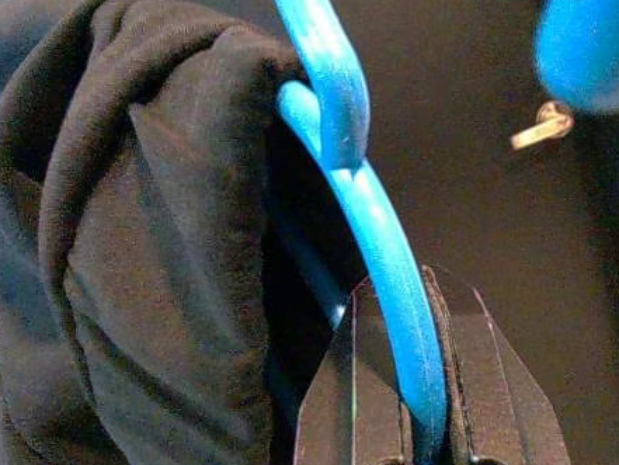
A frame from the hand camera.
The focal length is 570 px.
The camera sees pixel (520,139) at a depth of 36.1 in.
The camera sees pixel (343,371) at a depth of 3.0 in.
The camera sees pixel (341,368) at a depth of 3.0 in.
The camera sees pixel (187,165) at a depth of 3.9 in.
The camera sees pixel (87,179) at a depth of 4.7 in.
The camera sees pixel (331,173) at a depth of 3.0 in.
